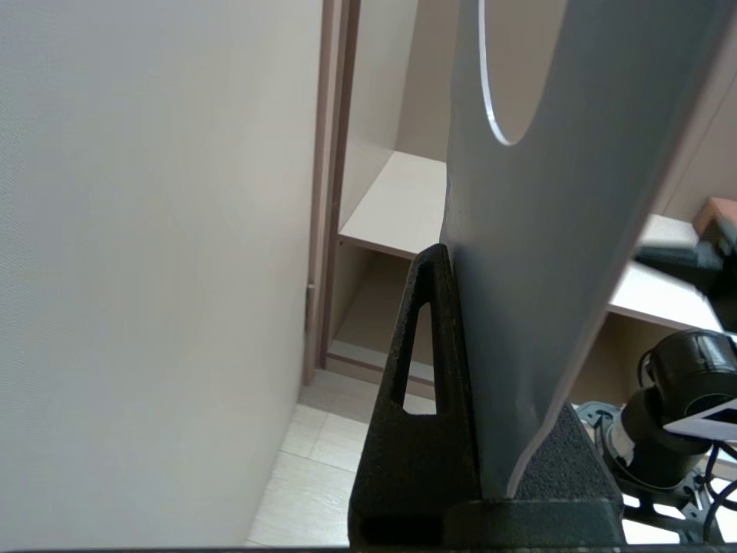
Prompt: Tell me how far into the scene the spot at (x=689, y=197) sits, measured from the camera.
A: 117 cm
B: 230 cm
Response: A

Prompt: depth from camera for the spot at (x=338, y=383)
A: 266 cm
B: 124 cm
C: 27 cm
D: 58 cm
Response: B

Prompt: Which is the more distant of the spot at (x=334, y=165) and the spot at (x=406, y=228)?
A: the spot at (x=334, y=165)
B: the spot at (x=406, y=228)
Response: B

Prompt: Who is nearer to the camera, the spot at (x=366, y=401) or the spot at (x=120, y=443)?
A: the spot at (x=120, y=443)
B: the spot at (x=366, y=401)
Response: A

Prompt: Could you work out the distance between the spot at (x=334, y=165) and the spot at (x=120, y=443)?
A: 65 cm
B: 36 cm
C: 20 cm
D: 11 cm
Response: A

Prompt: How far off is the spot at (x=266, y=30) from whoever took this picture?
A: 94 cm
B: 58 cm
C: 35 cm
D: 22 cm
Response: B

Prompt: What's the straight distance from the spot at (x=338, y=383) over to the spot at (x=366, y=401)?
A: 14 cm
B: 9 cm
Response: B

